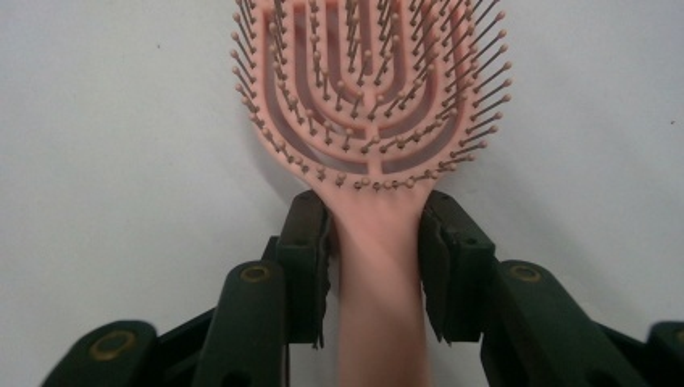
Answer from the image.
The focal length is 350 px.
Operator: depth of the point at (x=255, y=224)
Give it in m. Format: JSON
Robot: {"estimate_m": 0.113}
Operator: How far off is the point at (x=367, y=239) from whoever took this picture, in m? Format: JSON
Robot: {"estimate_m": 0.083}
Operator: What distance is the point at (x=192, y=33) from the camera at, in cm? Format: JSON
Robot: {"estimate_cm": 11.5}
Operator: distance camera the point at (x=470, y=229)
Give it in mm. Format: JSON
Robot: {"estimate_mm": 75}
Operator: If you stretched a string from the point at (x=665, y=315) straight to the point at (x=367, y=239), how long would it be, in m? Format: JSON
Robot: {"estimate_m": 0.107}
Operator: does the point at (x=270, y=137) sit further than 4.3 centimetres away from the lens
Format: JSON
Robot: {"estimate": true}
